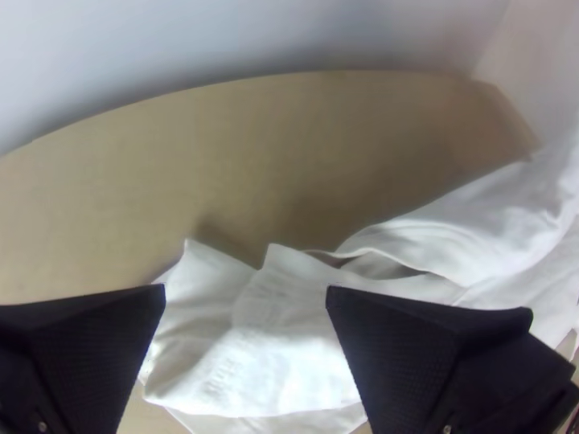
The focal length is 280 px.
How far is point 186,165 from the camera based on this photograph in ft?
0.79

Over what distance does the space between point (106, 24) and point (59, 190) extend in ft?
1.02

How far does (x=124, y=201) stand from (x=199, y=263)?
3.92 inches

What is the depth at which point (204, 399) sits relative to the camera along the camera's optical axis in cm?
12.3

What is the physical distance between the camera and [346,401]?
0.14 meters

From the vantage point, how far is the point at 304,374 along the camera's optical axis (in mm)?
136

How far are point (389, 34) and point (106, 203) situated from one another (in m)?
0.70

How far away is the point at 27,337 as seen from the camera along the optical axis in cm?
2.9

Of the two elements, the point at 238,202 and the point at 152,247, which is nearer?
the point at 152,247

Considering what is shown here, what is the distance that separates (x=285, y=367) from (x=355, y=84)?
358 millimetres

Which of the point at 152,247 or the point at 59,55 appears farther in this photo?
the point at 59,55

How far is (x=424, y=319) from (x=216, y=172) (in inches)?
8.60

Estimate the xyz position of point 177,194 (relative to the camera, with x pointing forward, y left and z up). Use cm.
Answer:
(22.4, 9.5, 1.9)

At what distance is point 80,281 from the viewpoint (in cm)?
17.1

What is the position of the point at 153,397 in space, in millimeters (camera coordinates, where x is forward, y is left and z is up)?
(122, 75, -106)

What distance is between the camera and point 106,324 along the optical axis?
58 millimetres

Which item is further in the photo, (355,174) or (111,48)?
(111,48)

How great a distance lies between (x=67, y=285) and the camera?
166 mm

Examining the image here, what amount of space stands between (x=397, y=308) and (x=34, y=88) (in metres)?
0.59

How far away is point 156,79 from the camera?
17.25 inches

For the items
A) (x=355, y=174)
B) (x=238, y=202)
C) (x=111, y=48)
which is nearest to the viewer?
(x=238, y=202)

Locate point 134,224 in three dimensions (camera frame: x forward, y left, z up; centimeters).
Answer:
(20.4, 12.7, -0.6)

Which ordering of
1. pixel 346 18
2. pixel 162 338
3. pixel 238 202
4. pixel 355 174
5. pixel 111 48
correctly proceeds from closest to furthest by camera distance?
pixel 162 338, pixel 238 202, pixel 355 174, pixel 111 48, pixel 346 18
